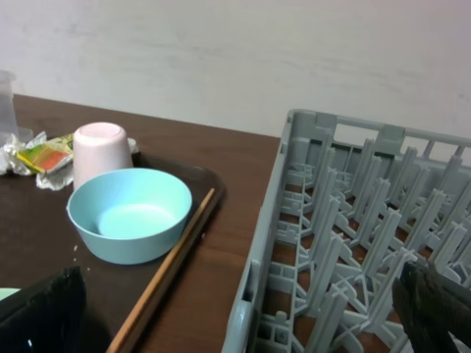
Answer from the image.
Suppose the brown tray at pixel x=3, y=239 gets nudged to the left in the picture; would it end up more centred? No.
Turning the camera which way, right or left, would succeed in moving the brown tray at pixel x=3, y=239 toward the centre of the frame? Left.
If the small bowl at pixel x=130, y=206 must leave the photo by the nearest side, which way does it travel, left or right? Left.
